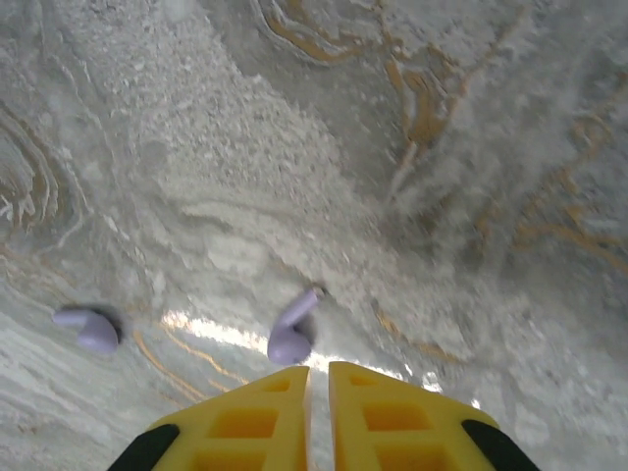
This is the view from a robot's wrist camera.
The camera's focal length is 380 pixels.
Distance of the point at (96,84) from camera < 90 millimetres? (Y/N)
N

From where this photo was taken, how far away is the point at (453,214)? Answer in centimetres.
It's roughly 12.9 centimetres from the lens.

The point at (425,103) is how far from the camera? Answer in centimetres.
The depth is 12.4 centimetres.

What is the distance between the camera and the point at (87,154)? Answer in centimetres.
Close to 15.4 centimetres.

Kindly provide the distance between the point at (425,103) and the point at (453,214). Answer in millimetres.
Roughly 38 millimetres.

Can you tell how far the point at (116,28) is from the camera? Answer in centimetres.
Maybe 14.1 centimetres.

